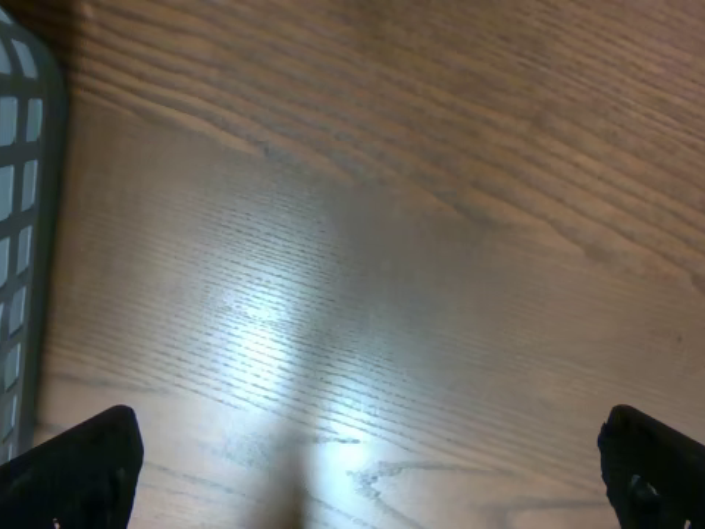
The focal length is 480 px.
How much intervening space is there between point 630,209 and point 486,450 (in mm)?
204

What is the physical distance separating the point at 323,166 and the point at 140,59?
0.408 ft

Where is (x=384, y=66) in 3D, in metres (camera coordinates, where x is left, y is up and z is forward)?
(-0.019, 0.118, 0.284)

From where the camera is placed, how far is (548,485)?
37.3 cm

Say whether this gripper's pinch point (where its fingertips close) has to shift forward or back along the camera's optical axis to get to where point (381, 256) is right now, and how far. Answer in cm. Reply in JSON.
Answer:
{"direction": "forward", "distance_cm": 22.3}

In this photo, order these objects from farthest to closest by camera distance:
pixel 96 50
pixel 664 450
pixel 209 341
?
pixel 209 341, pixel 96 50, pixel 664 450

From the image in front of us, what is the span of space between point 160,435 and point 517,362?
27.0cm

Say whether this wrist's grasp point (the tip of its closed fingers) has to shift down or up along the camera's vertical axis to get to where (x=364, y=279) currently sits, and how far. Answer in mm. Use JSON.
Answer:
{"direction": "up", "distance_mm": 23}

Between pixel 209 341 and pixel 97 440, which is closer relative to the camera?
pixel 97 440

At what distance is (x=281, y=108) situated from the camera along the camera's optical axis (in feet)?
0.956

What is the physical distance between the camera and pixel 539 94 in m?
0.288

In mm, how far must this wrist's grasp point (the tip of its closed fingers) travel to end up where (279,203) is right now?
230

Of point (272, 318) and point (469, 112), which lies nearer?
point (469, 112)

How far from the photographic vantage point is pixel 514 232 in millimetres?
313

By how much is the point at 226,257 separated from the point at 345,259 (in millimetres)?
79

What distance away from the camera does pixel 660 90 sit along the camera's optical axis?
28.7 cm

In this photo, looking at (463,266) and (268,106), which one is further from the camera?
(463,266)

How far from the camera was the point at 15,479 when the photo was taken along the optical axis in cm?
6.8

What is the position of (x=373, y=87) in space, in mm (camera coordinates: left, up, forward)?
(-13, 107, 288)

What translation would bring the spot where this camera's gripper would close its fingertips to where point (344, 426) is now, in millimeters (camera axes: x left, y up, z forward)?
(8, -88, 262)

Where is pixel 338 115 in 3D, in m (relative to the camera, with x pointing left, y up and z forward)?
(0.008, 0.091, 0.292)

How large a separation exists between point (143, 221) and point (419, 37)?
0.207 meters

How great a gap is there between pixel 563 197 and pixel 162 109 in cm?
25.8

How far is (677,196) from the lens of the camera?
1.003 ft

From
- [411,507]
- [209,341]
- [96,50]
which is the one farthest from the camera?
[411,507]

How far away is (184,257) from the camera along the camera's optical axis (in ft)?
1.046

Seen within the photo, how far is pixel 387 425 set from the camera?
356 millimetres
